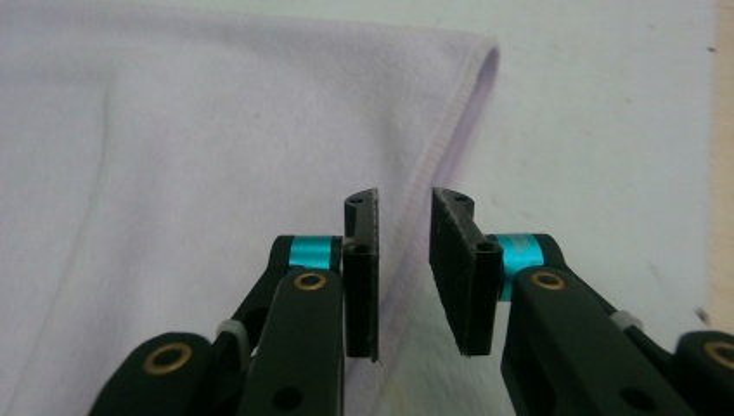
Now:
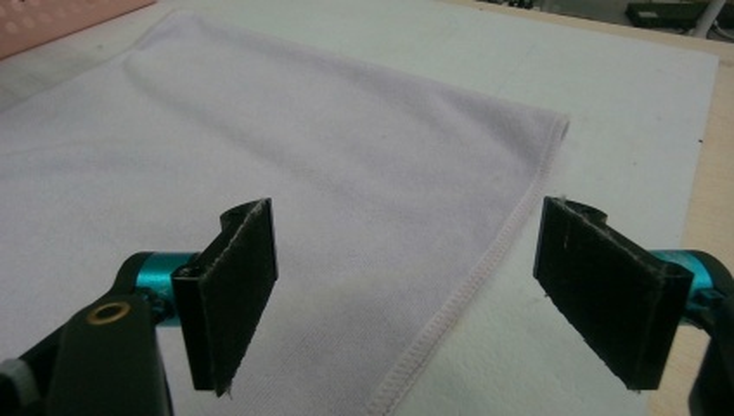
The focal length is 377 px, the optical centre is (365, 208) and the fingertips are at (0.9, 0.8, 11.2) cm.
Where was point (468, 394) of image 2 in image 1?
out of view
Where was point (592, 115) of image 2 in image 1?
[563, 38]
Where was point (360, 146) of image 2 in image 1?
[226, 136]
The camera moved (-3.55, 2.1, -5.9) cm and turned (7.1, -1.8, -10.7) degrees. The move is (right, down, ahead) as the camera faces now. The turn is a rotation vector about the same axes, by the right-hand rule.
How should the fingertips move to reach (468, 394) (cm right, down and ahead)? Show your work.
In image 1: out of view, so can't triangulate
Estimated depth ~ 13.8 cm
Right of the camera = (x - centre x) * depth / focal length = (468 - 365) * 13.8 / 377 = 3.8 cm
Down from the camera = (y - centre y) * depth / focal length = (394 - 208) * 13.8 / 377 = 6.8 cm
Offset = (right, down, depth) - fingertips = (3.8, 6.8, 13.8) - (0.9, 0.8, 11.2) = (2.9, 6.0, 2.6) cm
Between the fingers? no
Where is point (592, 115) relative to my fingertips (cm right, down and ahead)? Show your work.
In image 1: (563, 38)
Lens distortion: small
Corrected for the turn = (563, 38) rotated by (-7.1, 1.8, 10.7) degrees = (593, 128)
Disparity in y = 128 - 115 = 13 px
Pixels from centre = 128 - 208 = -80 px
Depth = (focal length * move down - pixels from centre * move ahead) / disparity = (377 * 2.1 - (-80) * (-5.9)) / 13 = (791.7 - 472) / 13 = 319.7 / 13 = 24.6 cm
Right of the camera ~ 15.0 cm
Down from the camera ~ -6.2 cm
Offset = (right, down, depth) - fingertips = (15.0, -6.2, 24.6) - (0.9, 0.8, 11.2) = (14.1, -7.0, 13.4) cm
Between the fingers? no
